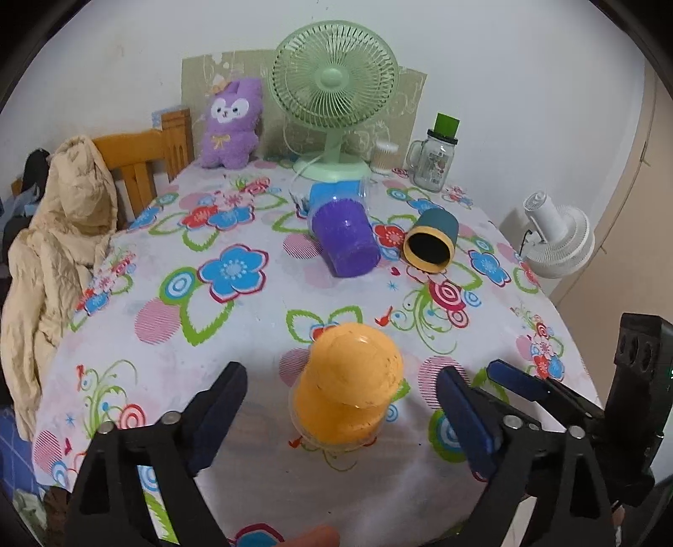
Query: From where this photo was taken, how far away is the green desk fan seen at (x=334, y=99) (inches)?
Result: Around 13.1 in.
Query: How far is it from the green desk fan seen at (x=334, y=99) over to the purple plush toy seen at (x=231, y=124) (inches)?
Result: Around 9.6 in.
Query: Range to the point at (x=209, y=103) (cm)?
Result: Around 41.7 cm.
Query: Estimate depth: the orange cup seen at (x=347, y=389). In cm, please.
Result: Around 12.6 cm.
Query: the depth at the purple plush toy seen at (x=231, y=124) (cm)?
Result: Around 42.8 cm.
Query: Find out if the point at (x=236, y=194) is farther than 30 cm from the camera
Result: Yep.
